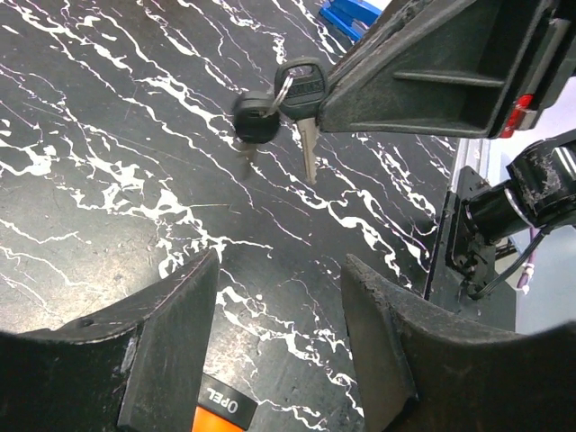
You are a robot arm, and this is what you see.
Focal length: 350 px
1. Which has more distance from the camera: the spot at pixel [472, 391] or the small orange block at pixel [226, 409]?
the small orange block at pixel [226, 409]
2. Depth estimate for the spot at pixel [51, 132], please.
23.7 centimetres
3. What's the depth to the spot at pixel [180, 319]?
9.7 centimetres
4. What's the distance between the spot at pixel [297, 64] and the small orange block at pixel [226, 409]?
17.7 centimetres
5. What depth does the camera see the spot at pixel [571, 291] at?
51.6 centimetres
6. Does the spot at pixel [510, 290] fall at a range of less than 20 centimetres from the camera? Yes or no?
no
